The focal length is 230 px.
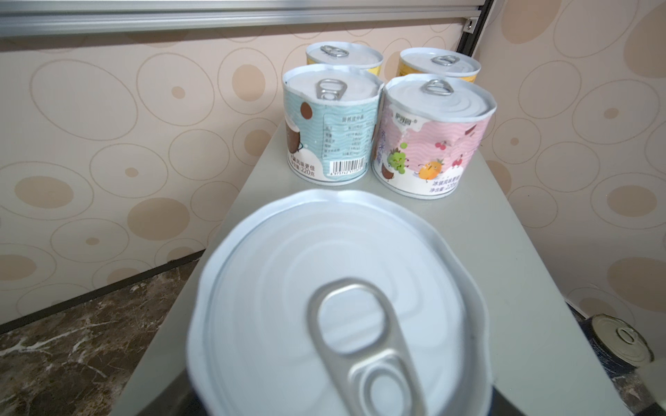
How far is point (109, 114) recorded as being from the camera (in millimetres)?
344

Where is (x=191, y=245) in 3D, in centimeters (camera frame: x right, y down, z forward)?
(-33.0, 8.4, 55.8)

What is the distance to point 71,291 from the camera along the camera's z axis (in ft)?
1.540

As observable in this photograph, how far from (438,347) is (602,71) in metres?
0.639

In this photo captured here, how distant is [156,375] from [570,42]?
2.405 ft

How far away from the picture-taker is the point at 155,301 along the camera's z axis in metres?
0.464

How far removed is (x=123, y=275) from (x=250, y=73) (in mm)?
484

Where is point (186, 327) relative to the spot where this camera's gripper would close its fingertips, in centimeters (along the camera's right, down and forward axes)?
(-6.8, 0.2, 1.7)

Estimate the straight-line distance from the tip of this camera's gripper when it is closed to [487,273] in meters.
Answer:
0.108

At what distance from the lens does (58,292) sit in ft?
1.506

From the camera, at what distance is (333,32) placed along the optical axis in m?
0.432

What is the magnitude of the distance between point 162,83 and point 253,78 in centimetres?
13.8

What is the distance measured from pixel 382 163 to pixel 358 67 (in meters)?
0.083

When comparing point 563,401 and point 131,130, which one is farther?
point 131,130

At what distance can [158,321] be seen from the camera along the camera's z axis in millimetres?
440

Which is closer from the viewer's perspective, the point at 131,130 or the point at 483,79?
the point at 131,130

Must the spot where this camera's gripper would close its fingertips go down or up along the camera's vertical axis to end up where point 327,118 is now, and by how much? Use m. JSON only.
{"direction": "up", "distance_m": 0.106}

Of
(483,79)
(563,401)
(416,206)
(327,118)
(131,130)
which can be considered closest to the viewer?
(563,401)

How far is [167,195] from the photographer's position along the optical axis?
46.2cm

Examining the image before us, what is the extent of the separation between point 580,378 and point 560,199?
59.7 centimetres

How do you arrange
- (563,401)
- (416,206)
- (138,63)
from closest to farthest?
(563,401) → (416,206) → (138,63)

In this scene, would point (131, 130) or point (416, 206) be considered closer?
point (416, 206)

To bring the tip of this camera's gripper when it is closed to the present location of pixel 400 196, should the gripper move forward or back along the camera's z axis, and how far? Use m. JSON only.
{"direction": "forward", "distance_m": 0.091}

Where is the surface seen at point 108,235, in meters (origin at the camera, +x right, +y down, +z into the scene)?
(-0.425, 0.049, 0.447)

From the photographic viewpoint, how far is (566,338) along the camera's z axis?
0.385 ft

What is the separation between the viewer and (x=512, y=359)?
0.110m

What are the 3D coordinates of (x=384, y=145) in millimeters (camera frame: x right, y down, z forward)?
(42, -45, 179)
